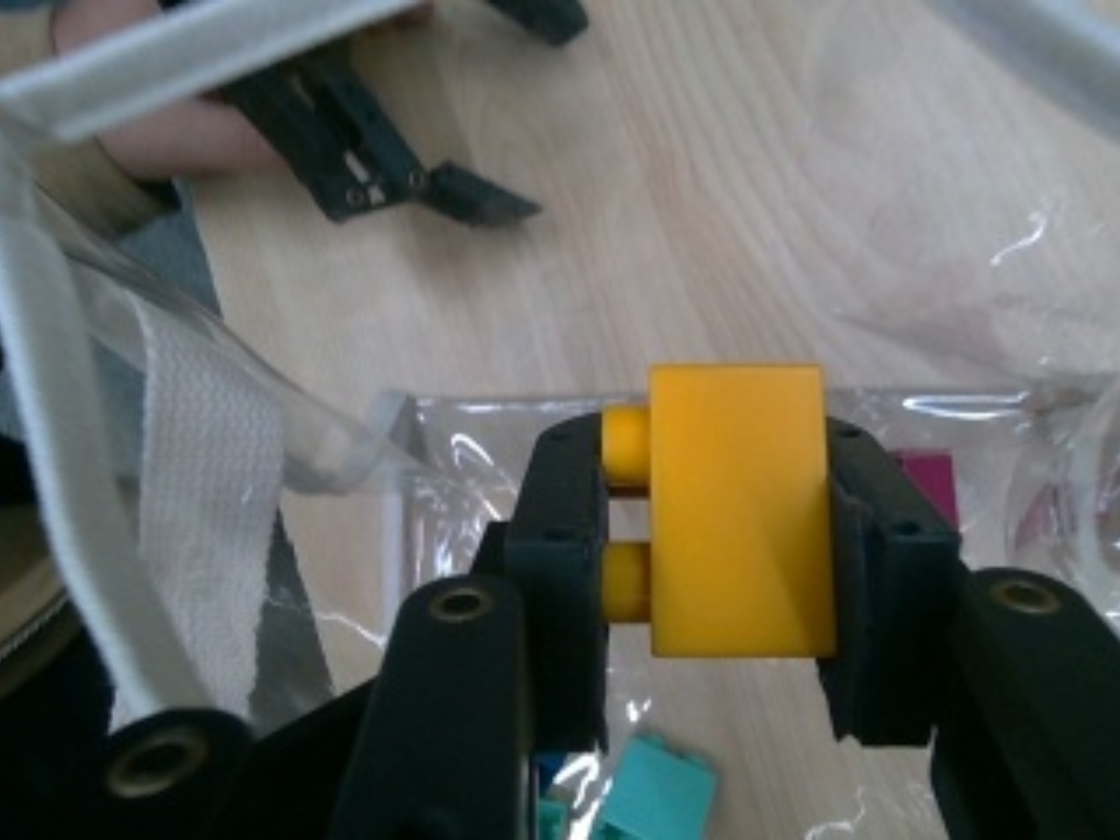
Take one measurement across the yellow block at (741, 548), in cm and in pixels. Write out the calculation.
Physical span ≈ 3.4 cm
Endpoints: (737, 370), (744, 657)
Span in the image = √((744 − 737)² + (657 − 370)²) = 287 px
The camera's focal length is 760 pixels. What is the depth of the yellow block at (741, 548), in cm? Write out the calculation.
Distance = focal length × physical span ÷ span in the image = 760 × 3.4 ÷ 287 = 9.0 cm
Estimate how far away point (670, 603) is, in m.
0.09
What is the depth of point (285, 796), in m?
0.06
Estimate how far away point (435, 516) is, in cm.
28.0
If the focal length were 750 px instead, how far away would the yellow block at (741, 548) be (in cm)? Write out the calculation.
Distance = focal length × physical span ÷ span in the image = 750 × 3.4 ÷ 287 = 8.9 cm
